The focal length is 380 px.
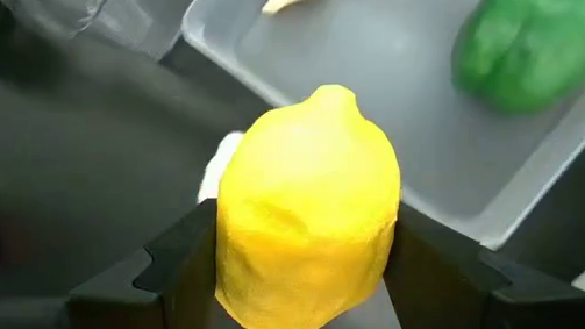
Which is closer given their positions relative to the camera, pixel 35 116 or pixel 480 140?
pixel 480 140

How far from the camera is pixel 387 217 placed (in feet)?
0.298

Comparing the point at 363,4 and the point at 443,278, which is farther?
the point at 363,4

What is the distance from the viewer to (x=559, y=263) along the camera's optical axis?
9.84 inches

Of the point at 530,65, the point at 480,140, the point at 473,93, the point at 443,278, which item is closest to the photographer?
the point at 443,278

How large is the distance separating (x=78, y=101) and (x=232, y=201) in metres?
0.373

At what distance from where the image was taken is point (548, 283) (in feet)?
0.211

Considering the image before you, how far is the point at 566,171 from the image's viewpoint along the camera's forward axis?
25.4 centimetres

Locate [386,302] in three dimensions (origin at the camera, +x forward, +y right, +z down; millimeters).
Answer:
(279, 68, 100)

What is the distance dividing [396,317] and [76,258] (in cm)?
30.4

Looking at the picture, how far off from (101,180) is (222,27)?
0.195 meters

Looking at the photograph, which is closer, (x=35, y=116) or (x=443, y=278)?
(x=443, y=278)

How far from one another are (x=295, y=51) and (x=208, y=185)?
133mm

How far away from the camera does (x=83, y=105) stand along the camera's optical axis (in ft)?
1.263

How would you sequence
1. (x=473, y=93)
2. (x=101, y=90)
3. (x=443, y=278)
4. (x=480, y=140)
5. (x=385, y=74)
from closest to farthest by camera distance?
(x=443, y=278) → (x=473, y=93) → (x=480, y=140) → (x=385, y=74) → (x=101, y=90)

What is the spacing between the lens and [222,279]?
98 millimetres

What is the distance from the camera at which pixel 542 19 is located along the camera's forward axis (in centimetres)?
20.1

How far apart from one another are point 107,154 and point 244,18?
19.0cm

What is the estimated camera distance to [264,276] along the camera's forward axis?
8.9cm

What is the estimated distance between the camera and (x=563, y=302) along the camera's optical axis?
0.048 m

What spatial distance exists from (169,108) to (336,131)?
0.294 metres

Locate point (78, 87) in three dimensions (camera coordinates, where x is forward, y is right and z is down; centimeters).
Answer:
(38.9, -22.9, -8.2)

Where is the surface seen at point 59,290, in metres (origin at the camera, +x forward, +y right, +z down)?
(0.370, -0.235, 0.127)
